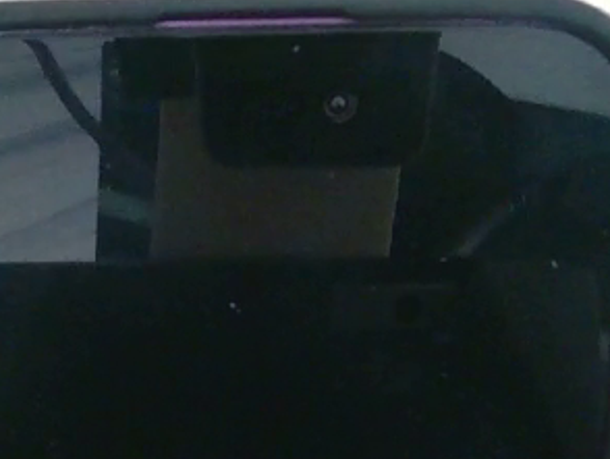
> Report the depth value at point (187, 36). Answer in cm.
8.0 cm
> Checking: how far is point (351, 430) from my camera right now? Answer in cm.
8.5 cm
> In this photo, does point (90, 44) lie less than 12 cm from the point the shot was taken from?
yes
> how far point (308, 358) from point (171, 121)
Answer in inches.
1.1 in
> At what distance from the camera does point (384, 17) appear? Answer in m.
0.081 m
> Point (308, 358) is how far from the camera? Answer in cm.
8.4 cm
